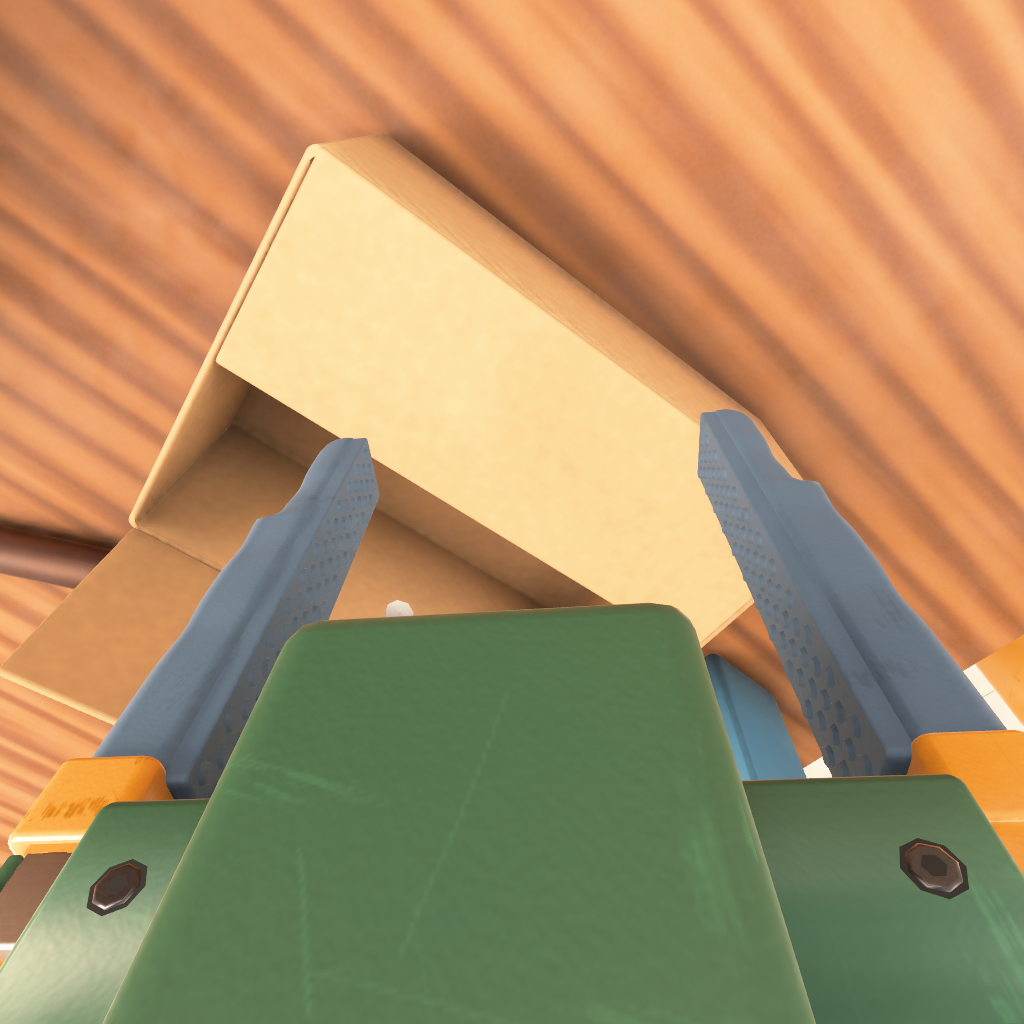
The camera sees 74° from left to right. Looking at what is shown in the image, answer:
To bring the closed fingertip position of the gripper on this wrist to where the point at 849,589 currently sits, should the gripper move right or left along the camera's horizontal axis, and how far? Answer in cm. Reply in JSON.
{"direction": "right", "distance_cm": 4.4}

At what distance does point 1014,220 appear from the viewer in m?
0.286

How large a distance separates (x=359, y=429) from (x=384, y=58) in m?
0.151

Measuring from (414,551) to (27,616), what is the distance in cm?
25.9

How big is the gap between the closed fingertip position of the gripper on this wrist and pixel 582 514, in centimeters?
8.6

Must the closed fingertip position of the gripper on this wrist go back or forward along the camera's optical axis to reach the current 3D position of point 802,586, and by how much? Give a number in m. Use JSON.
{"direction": "back", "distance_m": 0.067}

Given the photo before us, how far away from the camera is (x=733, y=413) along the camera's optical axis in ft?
0.512

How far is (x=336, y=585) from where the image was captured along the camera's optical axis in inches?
5.35

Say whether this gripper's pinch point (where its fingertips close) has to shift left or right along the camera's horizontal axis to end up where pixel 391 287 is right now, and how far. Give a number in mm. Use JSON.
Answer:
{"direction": "left", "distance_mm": 43}

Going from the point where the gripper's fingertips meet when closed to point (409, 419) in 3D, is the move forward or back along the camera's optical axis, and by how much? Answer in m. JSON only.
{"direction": "forward", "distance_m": 0.065}

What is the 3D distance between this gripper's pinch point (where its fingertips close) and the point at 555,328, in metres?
0.065

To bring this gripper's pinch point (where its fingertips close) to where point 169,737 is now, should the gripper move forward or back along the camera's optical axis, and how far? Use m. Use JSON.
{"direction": "back", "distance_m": 0.082}

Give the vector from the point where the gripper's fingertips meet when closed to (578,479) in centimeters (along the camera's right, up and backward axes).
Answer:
(1.9, -0.2, -7.5)

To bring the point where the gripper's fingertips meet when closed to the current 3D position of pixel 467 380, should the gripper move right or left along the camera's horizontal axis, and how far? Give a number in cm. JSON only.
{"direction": "left", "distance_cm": 2.0}

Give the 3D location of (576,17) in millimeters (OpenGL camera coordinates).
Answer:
(24, 187, -255)

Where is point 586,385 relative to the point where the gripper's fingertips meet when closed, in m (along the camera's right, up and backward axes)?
(0.019, 0.028, -0.056)

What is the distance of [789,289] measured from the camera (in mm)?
304

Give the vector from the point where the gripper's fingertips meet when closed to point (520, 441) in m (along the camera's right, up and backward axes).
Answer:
(-0.002, 0.011, -0.068)

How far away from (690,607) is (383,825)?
0.248 m

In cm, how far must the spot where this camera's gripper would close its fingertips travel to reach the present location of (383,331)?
8.1
